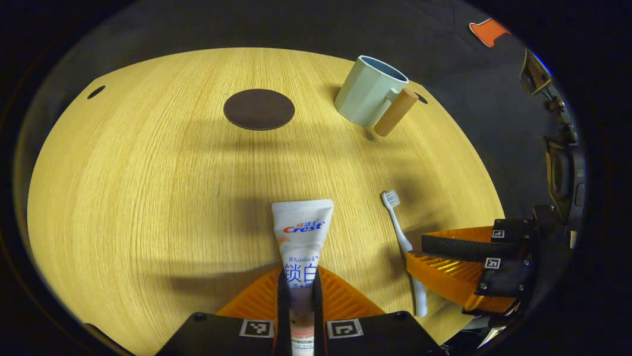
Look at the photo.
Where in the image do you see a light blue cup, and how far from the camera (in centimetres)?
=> x=365, y=91, 24.2cm
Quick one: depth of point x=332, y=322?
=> 6.5cm
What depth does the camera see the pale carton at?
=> pale carton not found
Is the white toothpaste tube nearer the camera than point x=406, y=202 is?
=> yes
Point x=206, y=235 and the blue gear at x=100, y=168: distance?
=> can't see any blue gear
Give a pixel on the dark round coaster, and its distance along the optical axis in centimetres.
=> x=259, y=109, 23.6cm
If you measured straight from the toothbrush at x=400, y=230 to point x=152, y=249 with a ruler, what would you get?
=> 26.4cm
